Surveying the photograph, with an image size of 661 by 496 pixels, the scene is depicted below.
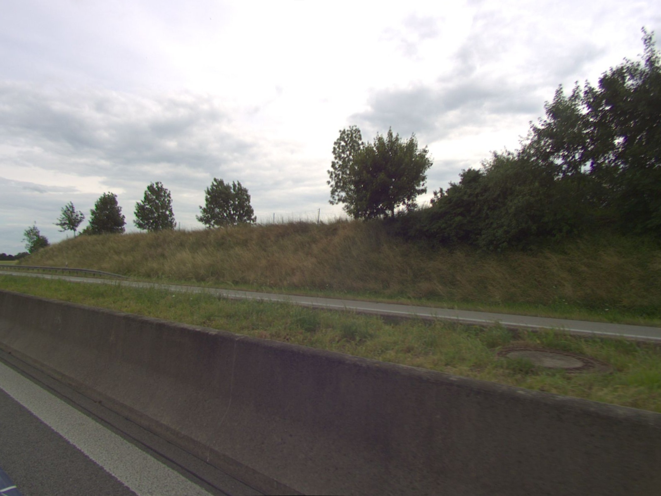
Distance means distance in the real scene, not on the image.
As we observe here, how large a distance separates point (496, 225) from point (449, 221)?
8.01ft

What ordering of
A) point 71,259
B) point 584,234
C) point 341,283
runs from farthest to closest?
point 71,259 > point 341,283 > point 584,234

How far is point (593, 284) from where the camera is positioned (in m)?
17.1

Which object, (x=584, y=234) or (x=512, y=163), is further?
(x=512, y=163)

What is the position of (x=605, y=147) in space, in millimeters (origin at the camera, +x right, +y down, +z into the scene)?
(11382, -4050, 17969)

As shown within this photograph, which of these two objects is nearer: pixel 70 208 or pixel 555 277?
pixel 555 277

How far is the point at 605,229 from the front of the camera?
771 inches

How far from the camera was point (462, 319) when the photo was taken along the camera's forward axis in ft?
38.2

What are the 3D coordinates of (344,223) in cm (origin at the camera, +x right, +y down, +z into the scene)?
(98, -175, 3113)

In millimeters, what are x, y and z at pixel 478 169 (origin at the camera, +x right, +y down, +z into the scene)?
(7725, -4025, 22243)

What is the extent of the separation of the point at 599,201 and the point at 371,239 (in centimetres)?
1197

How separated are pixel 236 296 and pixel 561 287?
1353 cm

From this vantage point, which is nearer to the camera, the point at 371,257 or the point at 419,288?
the point at 419,288

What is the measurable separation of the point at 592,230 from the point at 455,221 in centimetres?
586

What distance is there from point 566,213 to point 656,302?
18.4 ft

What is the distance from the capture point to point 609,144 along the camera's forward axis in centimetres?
1802

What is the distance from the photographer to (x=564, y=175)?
65.4 ft

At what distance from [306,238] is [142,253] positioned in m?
21.4

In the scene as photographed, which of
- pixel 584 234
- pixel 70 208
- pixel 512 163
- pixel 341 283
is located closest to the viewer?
pixel 584 234

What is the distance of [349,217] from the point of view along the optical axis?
102 feet

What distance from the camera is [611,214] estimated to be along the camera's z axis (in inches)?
815

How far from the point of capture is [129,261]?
4091 centimetres

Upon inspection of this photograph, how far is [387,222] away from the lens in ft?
87.2
